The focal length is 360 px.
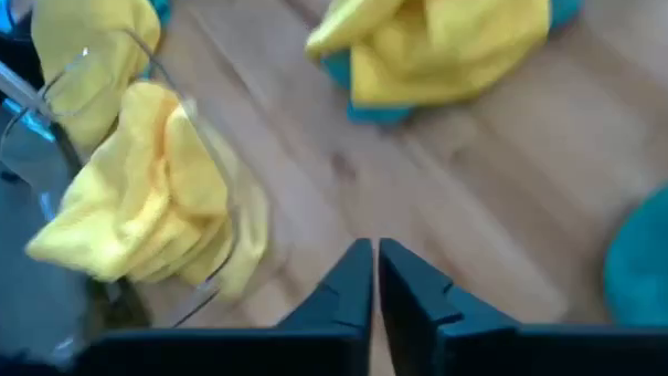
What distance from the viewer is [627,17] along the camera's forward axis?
28.2 cm

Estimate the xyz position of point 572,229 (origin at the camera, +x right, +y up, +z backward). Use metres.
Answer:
(0.178, -0.031, -0.260)

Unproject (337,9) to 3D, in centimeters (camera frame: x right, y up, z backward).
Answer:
(0.3, 15.4, -31.0)

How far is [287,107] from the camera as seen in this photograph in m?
0.373

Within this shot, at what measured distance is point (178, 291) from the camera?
0.361 meters

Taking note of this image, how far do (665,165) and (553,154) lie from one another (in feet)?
0.236

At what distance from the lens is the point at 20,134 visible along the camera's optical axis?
17.80 inches

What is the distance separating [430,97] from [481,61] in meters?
0.046

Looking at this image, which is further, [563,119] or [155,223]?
[155,223]

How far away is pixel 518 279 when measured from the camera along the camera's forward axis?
265mm

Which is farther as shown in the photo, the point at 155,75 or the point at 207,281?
the point at 155,75

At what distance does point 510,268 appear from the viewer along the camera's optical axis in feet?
0.882

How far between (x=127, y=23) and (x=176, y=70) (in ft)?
0.243

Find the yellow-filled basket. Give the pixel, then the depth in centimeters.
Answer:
[222, 225], 33.4 centimeters

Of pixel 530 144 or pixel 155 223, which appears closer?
pixel 530 144

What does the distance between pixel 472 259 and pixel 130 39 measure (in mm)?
443

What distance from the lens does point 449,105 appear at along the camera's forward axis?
0.315m

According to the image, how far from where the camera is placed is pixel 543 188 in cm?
27.4
